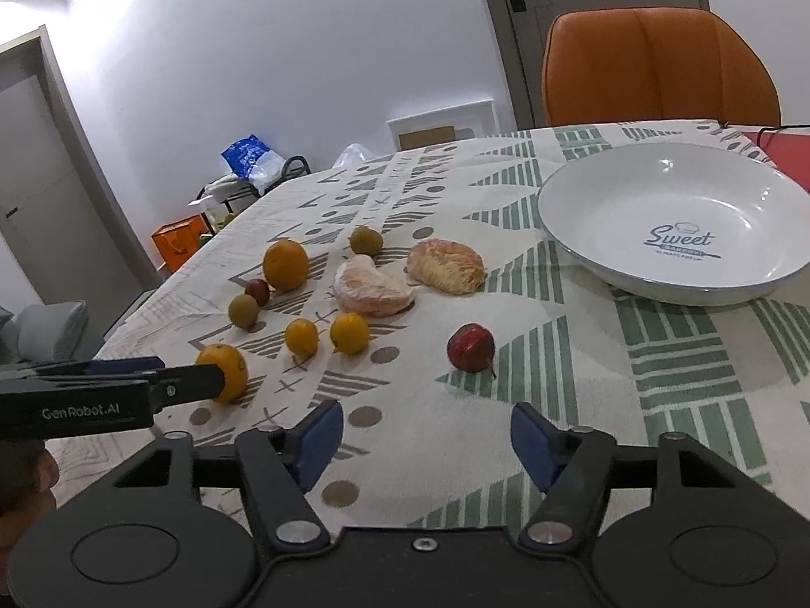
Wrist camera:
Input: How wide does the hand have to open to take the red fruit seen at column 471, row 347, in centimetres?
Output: Approximately 2.5 centimetres.
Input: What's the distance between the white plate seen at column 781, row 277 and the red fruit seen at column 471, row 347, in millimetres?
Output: They're about 167 millimetres apart.
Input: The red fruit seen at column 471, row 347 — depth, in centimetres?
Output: About 21.8 centimetres.
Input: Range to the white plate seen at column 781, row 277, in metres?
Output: The white plate seen at column 781, row 277 sits about 0.156 metres away.
